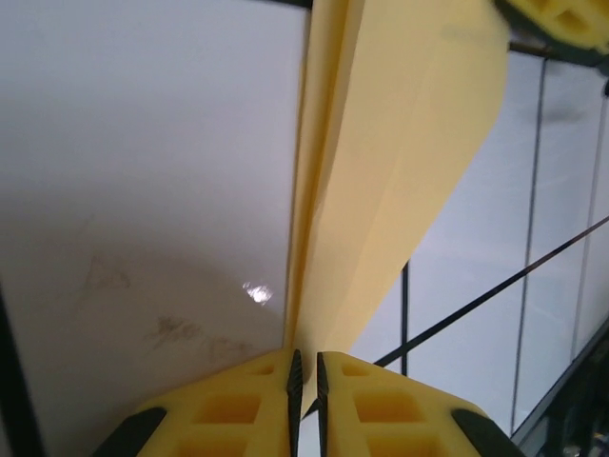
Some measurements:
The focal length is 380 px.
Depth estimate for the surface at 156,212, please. 3 in.
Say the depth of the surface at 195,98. 3 in.
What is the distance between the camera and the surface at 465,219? 5 in.
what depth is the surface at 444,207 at 5 in.
